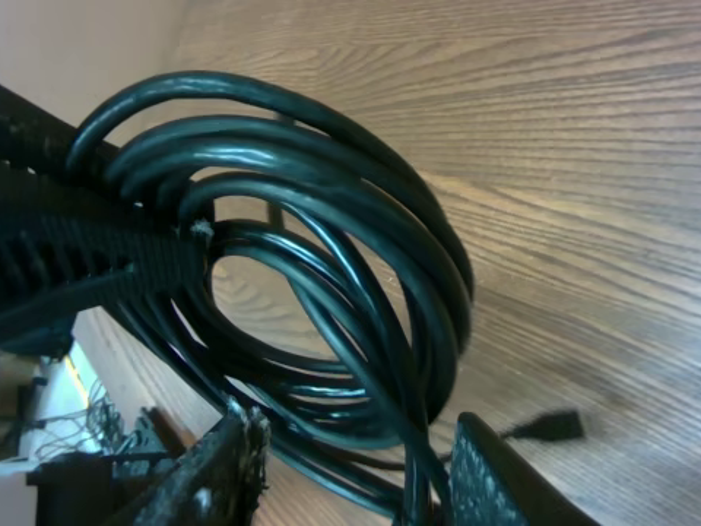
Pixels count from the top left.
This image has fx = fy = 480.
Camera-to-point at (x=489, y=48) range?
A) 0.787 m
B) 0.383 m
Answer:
B)
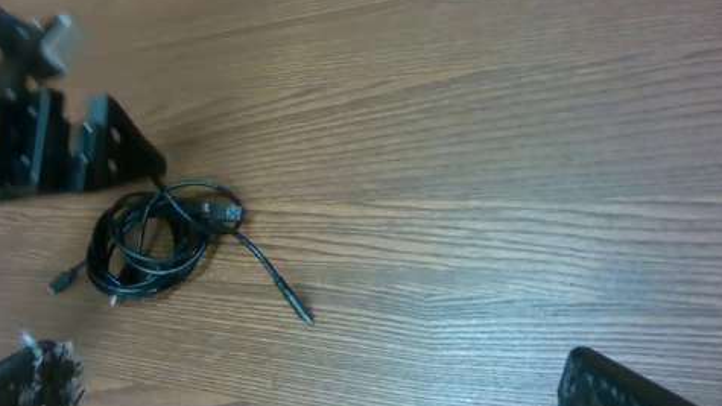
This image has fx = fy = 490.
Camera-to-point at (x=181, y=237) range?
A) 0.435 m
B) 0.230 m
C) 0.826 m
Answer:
A)
